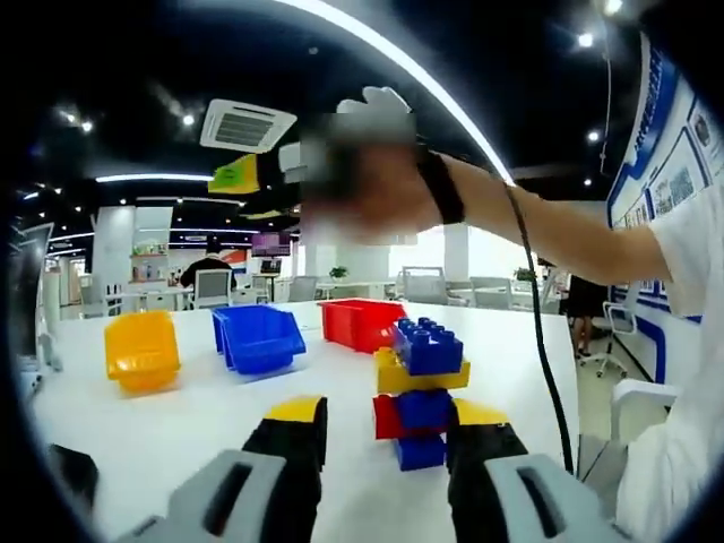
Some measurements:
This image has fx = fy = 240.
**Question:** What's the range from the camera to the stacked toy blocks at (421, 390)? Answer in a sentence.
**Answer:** I'd estimate 5.6 in.

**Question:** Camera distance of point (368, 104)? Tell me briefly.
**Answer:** 6.8 in or so.

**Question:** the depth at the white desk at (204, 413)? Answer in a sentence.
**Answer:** The camera is 6.7 in from the white desk at (204, 413).

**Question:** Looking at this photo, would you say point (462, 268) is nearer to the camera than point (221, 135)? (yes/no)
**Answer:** No.

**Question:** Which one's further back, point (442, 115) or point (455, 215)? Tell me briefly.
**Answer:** Point (442, 115), I'd say.

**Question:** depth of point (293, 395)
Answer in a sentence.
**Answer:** It's roughly 9.6 in from the lens.

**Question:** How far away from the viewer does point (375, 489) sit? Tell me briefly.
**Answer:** Approximately 4.6 in.

